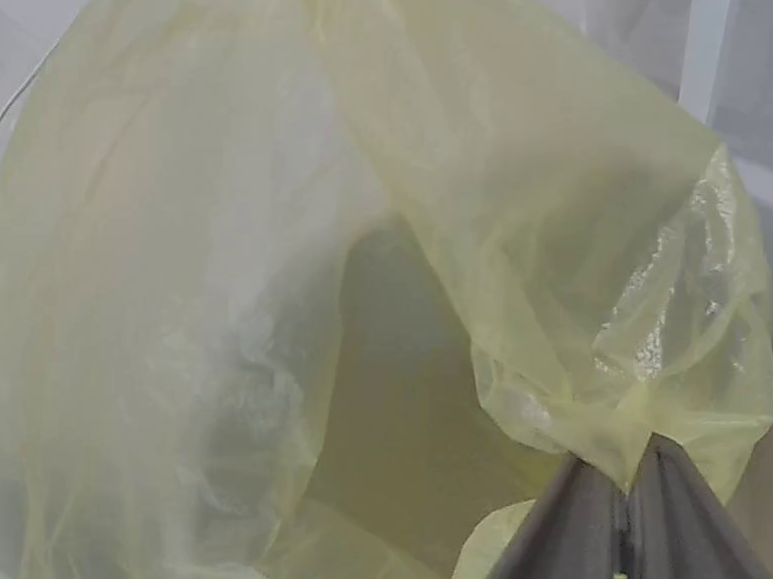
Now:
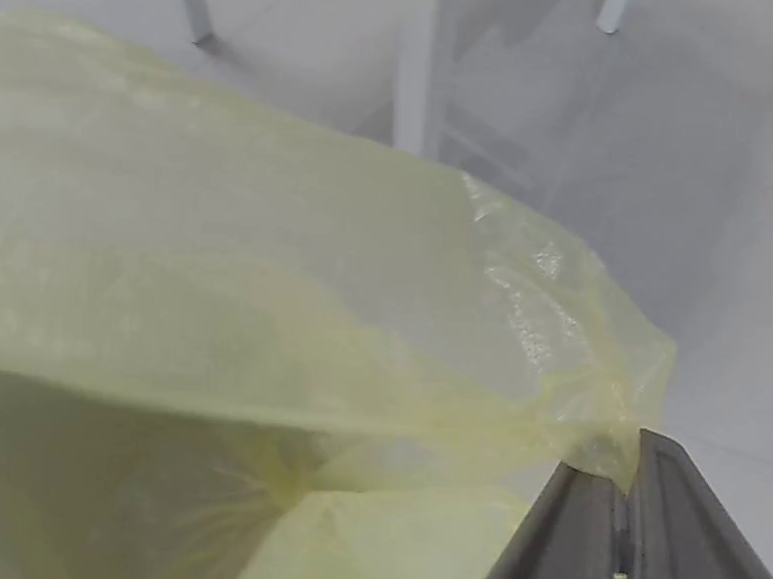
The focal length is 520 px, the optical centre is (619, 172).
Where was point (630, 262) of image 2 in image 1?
out of view
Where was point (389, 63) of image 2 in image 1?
[613, 27]
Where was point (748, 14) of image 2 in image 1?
out of view
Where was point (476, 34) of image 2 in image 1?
out of view
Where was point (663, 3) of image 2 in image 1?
out of view
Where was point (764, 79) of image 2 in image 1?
out of view
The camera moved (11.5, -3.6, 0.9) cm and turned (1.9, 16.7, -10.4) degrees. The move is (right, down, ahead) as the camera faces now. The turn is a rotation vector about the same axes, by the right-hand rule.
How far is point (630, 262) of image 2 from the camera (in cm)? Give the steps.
In image 1: out of view, so can't triangulate
Estimated depth ≈ 50.0 cm
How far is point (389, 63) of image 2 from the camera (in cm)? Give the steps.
In image 1: (613, 27)
Lens distortion: too large to triangulate
Estimated depth ≈ 54.7 cm
